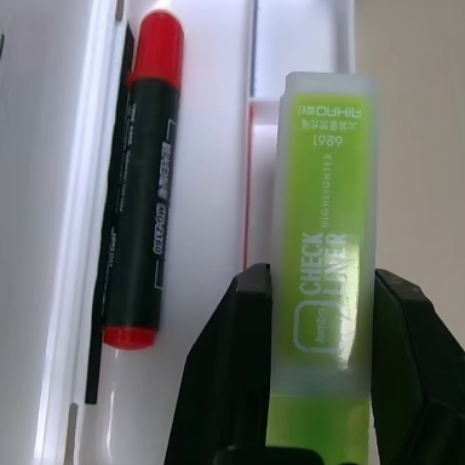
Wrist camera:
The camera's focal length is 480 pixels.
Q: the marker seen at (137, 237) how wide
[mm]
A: 16 millimetres
